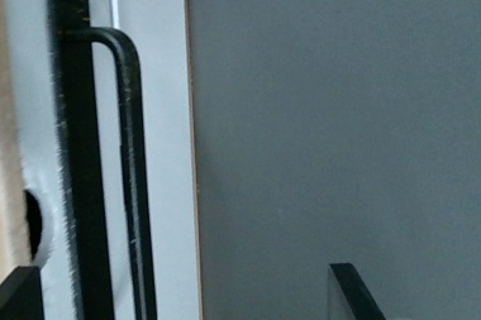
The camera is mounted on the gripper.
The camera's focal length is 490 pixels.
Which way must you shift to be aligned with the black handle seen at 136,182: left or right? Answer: left
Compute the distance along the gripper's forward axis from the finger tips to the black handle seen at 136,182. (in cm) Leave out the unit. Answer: 7.0
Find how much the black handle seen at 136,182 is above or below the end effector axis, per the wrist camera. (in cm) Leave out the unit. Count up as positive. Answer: 2.2
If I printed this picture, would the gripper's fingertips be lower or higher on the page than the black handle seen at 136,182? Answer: lower
